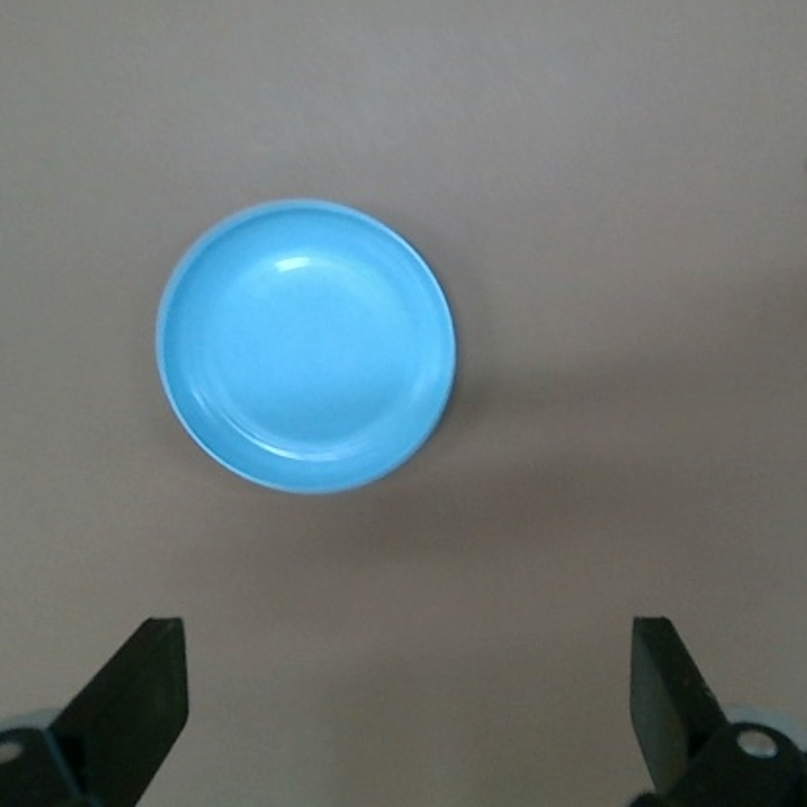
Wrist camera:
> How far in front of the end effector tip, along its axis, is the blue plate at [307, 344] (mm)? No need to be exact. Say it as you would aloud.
Three hundred sixty-three millimetres.
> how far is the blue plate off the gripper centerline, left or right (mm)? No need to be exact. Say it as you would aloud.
Ninety-five millimetres left.
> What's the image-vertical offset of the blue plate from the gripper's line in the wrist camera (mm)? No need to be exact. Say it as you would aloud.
Thirty-three millimetres up.
